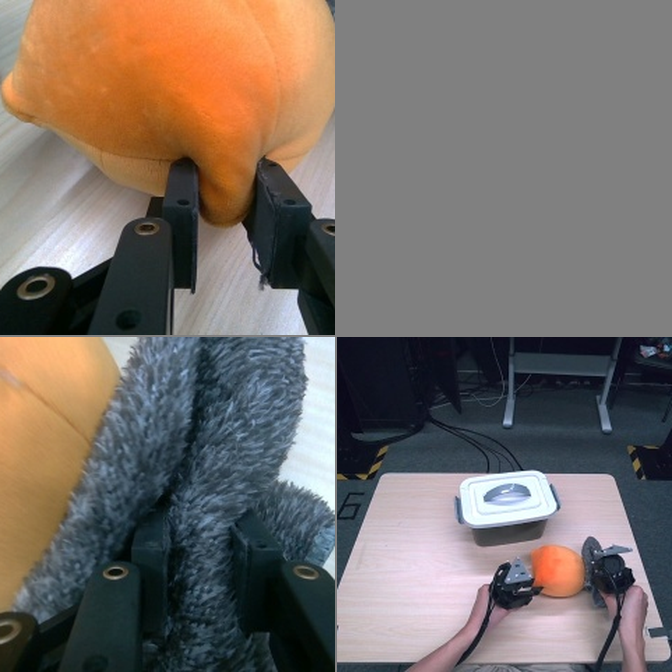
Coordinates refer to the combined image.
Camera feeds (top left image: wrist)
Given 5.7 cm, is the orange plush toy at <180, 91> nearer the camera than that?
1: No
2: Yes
1
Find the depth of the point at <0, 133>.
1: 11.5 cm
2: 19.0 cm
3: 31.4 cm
2
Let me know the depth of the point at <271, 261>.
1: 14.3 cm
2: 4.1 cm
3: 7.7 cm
3
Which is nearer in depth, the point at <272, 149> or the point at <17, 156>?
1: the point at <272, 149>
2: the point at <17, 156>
1
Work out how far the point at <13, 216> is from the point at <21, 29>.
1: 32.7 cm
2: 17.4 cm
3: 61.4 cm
2
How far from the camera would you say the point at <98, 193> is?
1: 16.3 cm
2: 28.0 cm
1
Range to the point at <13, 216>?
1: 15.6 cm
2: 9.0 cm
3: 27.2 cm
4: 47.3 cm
1
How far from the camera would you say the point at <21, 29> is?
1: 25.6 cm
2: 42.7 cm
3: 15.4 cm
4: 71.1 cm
1
